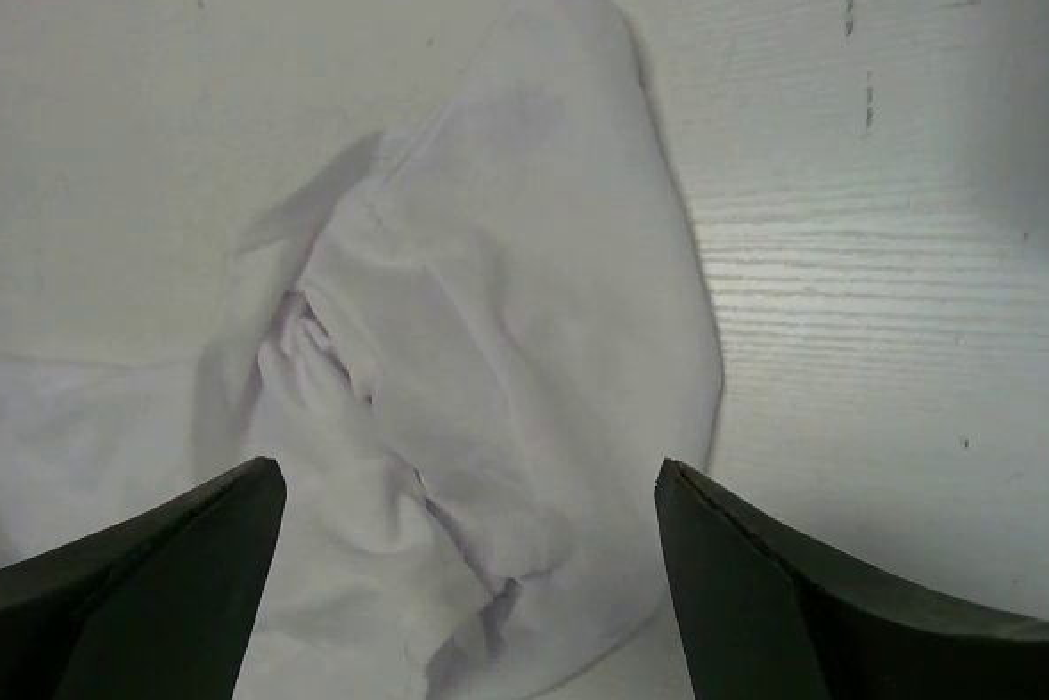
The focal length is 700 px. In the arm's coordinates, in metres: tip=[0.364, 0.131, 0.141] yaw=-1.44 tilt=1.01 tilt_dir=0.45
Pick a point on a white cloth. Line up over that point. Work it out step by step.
White cloth: at (463, 341)
Spot straight below the gripper: (633, 460)
Gap right in the picture: about -0.073 m
Gap up in the picture: about 0.048 m
Picture right, in the arm's axes = (cos(yaw), sin(yaw)) = (cos(-1.44), sin(-1.44)) = (0.130, -0.991)
Picture up, in the arm's axes = (-sin(yaw), cos(yaw)) = (0.991, 0.130)
Move = gap right * picture right + gap up * picture up = -0.073 * (0.130, -0.991) + 0.048 * (0.991, 0.130) = (0.038, 0.079) m
Goal = tip + move = (0.364, 0.131) + (0.038, 0.079) = (0.402, 0.210) m
Length of the move = sqrt(0.038^2 + 0.079^2) = 0.088 m
Lined up before moving (within 0.02 m)? 0.088 >= 0.02, so no
